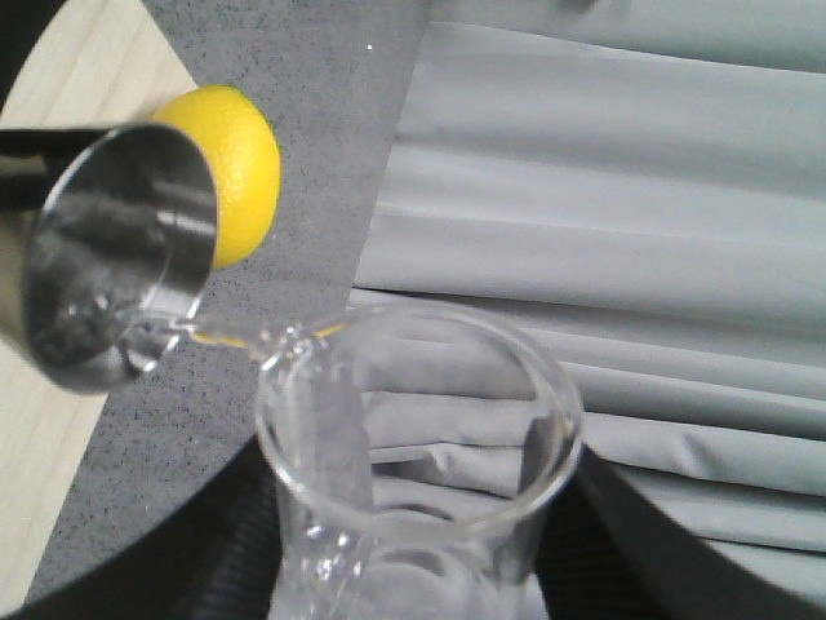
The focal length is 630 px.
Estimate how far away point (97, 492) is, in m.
0.33
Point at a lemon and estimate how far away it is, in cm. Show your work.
Position in the image: (216, 115)
Edges: (197, 89), (261, 242)
Size in pixels = √((261 - 197)² + (242 - 89)²) = 166 px
True size ≈ 7.2 cm
Distance = focal length × true size / size in pixels = 630 × 7.2 / 166 = 27.3 cm
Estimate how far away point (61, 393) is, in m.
0.27
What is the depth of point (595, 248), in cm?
64.7
